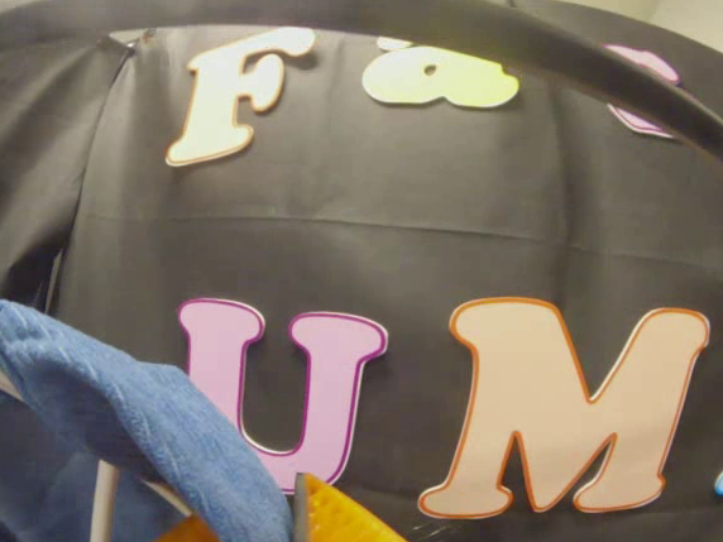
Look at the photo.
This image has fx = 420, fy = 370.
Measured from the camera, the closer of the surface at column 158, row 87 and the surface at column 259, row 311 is the surface at column 259, row 311.
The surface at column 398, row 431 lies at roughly 437 millimetres from the camera.
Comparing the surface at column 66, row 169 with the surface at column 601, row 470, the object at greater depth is the surface at column 66, row 169.
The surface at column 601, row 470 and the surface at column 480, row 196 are 414 millimetres apart.
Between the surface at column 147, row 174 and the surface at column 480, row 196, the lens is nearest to the surface at column 480, row 196.
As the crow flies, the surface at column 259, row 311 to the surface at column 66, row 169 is 557 millimetres.
